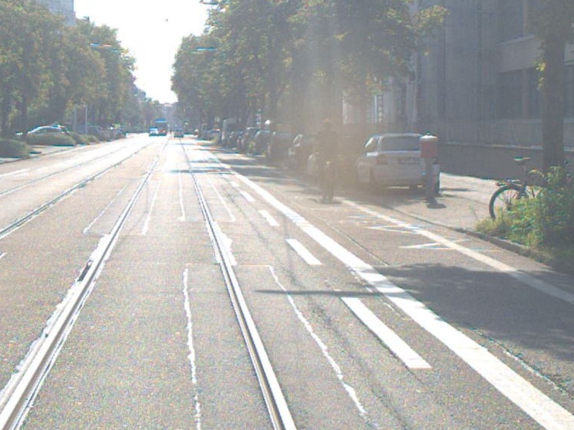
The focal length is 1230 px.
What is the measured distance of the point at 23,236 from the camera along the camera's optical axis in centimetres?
1669

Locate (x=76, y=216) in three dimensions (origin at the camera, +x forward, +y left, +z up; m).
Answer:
(20.46, 3.53, -0.03)

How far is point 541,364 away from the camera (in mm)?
8397

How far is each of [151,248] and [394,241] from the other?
3672 mm

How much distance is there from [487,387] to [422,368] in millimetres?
479

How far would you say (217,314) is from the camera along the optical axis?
403 inches

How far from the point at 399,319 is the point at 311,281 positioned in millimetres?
2331

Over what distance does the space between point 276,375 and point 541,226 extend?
31.0 feet

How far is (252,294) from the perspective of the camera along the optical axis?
37.8 ft

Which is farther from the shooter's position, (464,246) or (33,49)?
(33,49)

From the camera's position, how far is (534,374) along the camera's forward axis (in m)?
8.16

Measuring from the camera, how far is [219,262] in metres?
14.0

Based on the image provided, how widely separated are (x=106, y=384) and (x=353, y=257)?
7.79 m

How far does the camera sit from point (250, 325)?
32.1ft

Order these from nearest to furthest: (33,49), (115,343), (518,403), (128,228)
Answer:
(518,403), (115,343), (128,228), (33,49)

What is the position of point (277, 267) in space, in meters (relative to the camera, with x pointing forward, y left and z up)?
(13.32, 0.10, -0.54)

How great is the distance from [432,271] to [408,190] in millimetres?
18508

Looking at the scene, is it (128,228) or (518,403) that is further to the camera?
(128,228)

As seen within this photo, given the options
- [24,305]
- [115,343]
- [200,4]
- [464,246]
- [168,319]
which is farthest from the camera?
[200,4]

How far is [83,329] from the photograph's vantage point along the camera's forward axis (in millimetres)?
9365

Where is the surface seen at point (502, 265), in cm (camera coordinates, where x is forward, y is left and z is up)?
(1462, -250, -55)

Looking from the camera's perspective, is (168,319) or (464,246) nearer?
(168,319)

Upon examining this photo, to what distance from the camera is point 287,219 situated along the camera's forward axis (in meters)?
20.7
